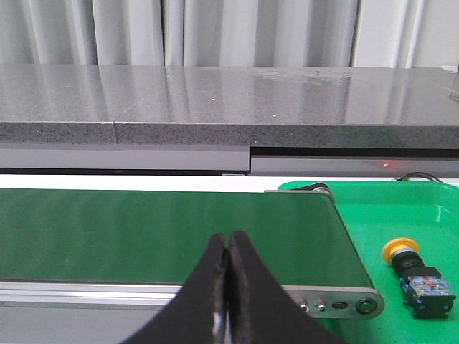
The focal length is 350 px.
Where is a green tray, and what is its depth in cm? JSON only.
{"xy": [401, 208], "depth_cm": 50.7}
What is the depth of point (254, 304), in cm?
7.3
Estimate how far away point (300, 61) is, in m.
1.092
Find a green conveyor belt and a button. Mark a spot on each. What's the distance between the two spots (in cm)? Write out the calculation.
Green conveyor belt: at (165, 233), depth ≈ 33.6 cm
Button: at (415, 271), depth ≈ 34.5 cm
Difference in the image plane ≈ 24.4 cm
Depth difference = 34.5 − 33.6 = 0.9 cm
Distance = √(difference in the image plane² + depth difference²) = √(24.4² + 0.9²) = 24.4 cm
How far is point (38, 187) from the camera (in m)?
0.569
